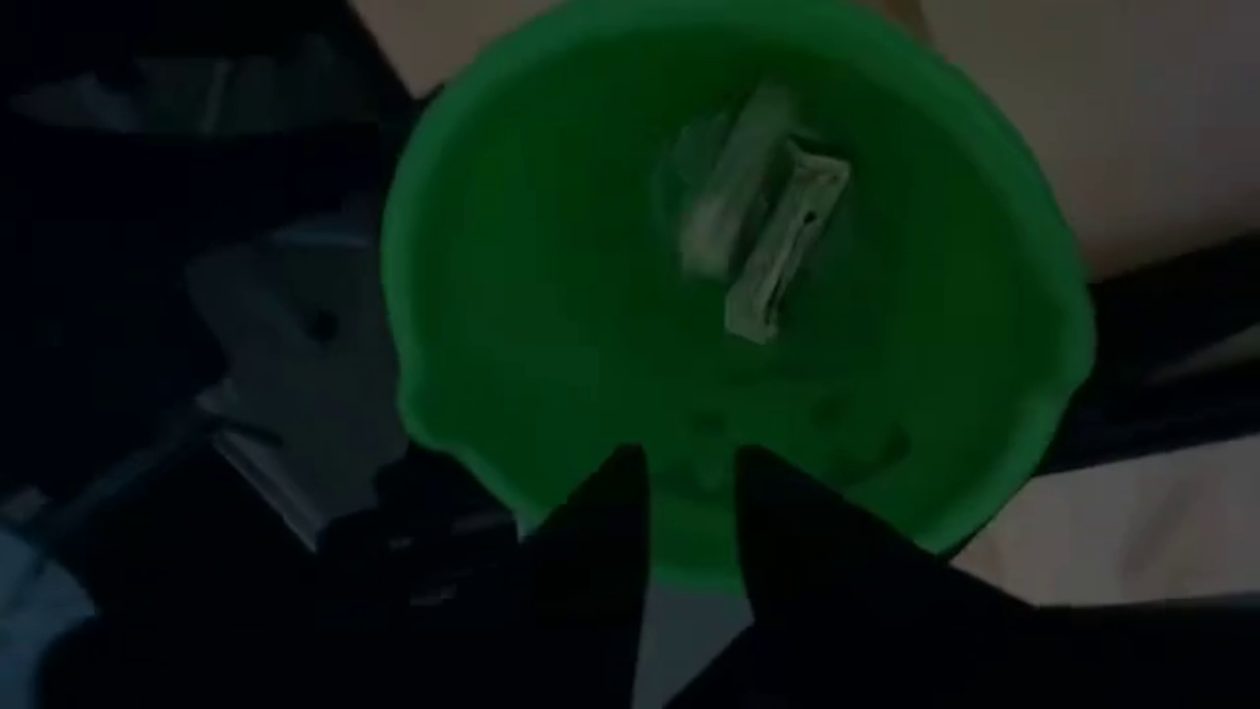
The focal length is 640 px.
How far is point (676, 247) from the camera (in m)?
0.274
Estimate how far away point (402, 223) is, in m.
0.157
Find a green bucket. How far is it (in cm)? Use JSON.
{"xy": [571, 296], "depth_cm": 23.4}
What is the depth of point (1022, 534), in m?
0.318
